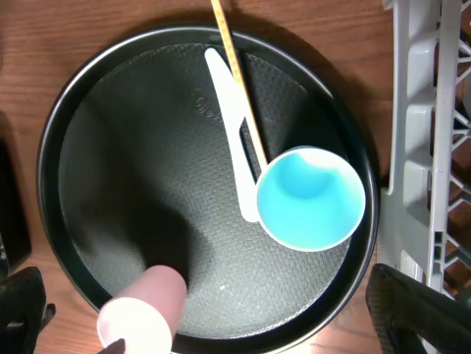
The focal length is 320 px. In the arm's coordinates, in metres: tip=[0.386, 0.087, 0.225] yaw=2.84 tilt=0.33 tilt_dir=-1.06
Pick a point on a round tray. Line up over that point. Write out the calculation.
Round tray: at (136, 192)
Spot straight below the gripper: (256, 182)
Error right in the picture ≈ -0.139 m
Error up in the picture ≈ -0.037 m
Picture right, in the arm's axes = (cos(yaw), sin(yaw)) = (cos(2.84), sin(2.84)) = (-0.955, 0.297)
Picture up, in the arm's axes = (-sin(yaw), cos(yaw)) = (-0.297, -0.955)
Move = error right × picture right + error up × picture up = -0.139 × (-0.955, 0.297) + (-0.037) × (-0.297, -0.955) = (0.144, -0.006) m
New position = tip + move = (0.386, 0.087) + (0.144, -0.006) = (0.530, 0.081) m
Distance to move = √(0.144² + (-0.006)²) = 0.144 m
Lined up before moving (within 0.02 m)? 0.144 ≥ 0.02, so no
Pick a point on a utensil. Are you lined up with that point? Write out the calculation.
Utensil: at (229, 92)
Spot straight below the gripper: (256, 182)
Error right in the picture ≈ -0.034 m
Error up in the picture ≈ 0.069 m
Picture right, in the arm's axes = (cos(yaw), sin(yaw)) = (cos(2.84), sin(2.84)) = (-0.955, 0.297)
Picture up, in the arm's axes = (-sin(yaw), cos(yaw)) = (-0.297, -0.955)
Move = error right × picture right + error up × picture up = -0.034 × (-0.955, 0.297) + 0.069 × (-0.297, -0.955) = (0.012, -0.076) m
New position = tip + move = (0.386, 0.087) + (0.012, -0.076) = (0.398, 0.011) m
Distance to move = √(0.012² + (-0.076)²) = 0.077 m
Lined up (within 0.02 m)? 0.077 ≥ 0.02, so no
